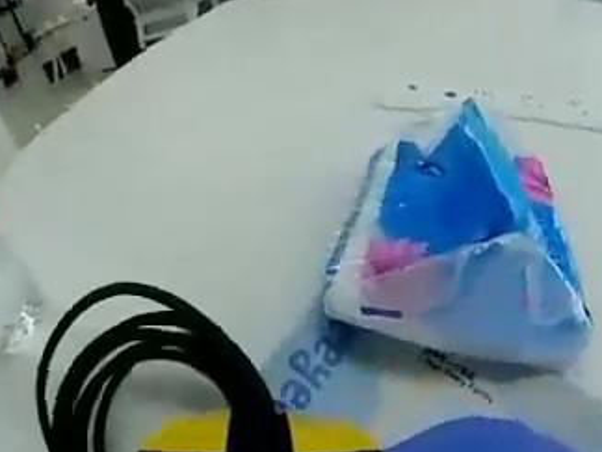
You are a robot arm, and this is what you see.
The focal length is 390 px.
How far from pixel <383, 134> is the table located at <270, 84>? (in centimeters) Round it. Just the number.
16

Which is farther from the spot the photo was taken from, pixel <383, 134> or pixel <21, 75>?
pixel <21, 75>

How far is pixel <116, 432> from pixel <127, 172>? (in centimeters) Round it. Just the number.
22

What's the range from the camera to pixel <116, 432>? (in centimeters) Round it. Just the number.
14

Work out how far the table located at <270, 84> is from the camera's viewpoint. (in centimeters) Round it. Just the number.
38

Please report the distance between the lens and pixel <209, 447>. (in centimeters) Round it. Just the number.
8

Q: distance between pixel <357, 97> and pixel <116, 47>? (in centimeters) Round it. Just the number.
358

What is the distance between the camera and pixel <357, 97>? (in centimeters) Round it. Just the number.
32

